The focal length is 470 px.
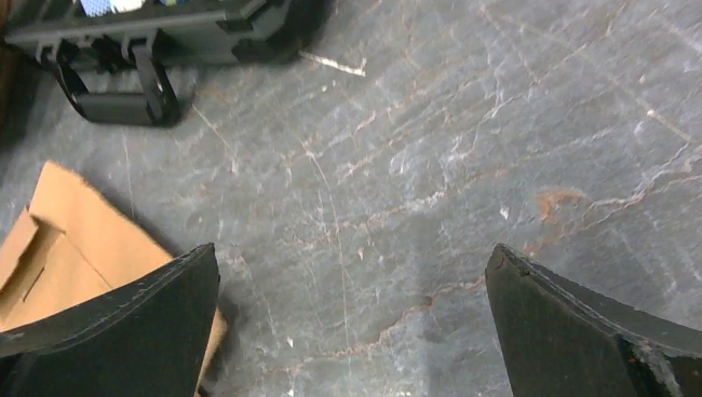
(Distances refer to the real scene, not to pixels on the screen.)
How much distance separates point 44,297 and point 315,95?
25.5 cm

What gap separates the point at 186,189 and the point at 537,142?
0.736 ft

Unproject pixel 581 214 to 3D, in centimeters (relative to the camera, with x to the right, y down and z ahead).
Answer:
(9.6, 0.7, 19.3)

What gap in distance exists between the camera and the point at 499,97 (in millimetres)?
230

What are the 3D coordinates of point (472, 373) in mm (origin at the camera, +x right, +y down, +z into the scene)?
(50, 72, 191)

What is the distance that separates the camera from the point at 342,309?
0.23 metres

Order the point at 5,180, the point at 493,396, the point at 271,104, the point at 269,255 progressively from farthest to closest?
1. the point at 5,180
2. the point at 271,104
3. the point at 269,255
4. the point at 493,396

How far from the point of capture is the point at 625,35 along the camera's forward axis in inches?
8.31

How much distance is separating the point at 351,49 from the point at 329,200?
10.1 centimetres

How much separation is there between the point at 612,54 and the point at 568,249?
9.4 centimetres

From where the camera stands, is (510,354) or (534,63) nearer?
(510,354)

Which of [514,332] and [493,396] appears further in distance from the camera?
[493,396]

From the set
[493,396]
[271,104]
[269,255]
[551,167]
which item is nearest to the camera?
[493,396]

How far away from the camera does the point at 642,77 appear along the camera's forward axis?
20.1cm

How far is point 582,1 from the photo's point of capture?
0.23 m

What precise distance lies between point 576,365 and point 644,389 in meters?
0.02

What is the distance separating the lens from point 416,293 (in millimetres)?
214

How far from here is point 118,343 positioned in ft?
0.28

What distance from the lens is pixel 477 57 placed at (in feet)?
0.80

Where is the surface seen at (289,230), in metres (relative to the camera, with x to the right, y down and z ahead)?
(-0.034, 0.018, 0.263)

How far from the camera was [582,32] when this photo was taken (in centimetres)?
22.2

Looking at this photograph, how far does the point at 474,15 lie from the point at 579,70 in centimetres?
6.9

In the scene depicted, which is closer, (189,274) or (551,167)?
(189,274)
